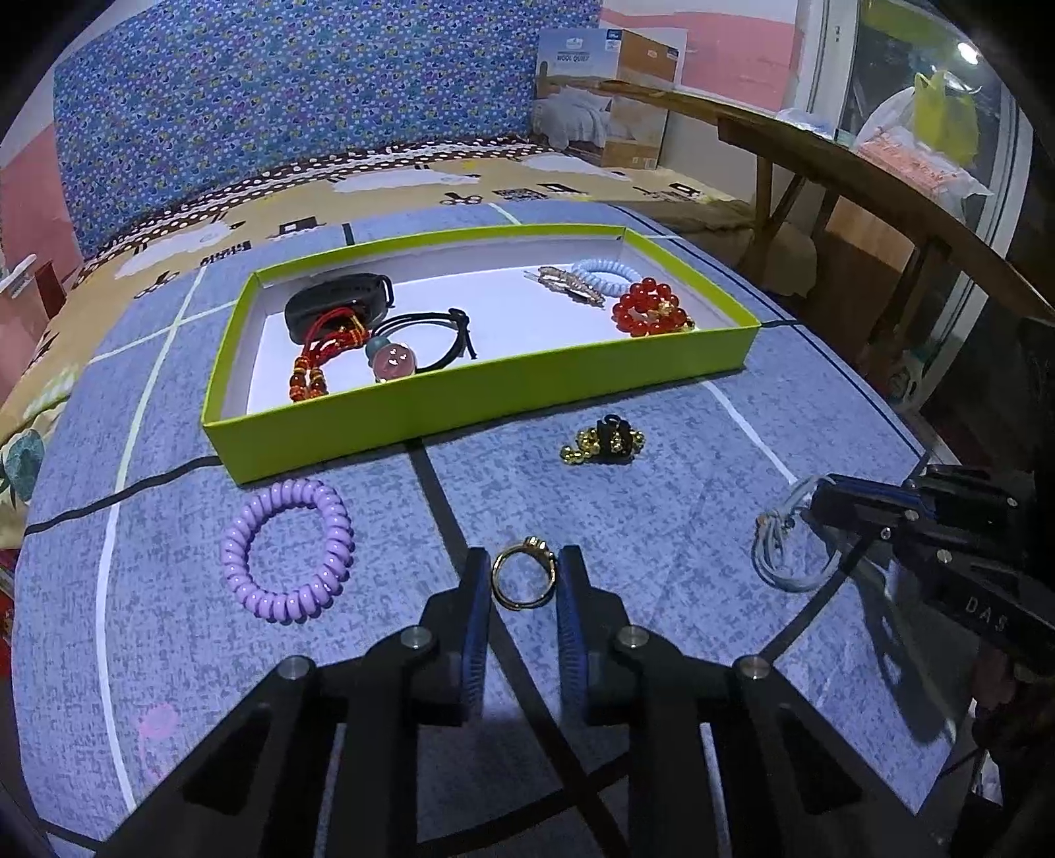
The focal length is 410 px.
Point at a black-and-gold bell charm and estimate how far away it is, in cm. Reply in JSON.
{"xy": [604, 444], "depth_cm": 15.9}
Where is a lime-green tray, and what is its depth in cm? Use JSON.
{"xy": [502, 390], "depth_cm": 15.9}
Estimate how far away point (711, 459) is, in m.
0.170
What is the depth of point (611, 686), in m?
0.068
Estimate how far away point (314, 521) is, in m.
0.133
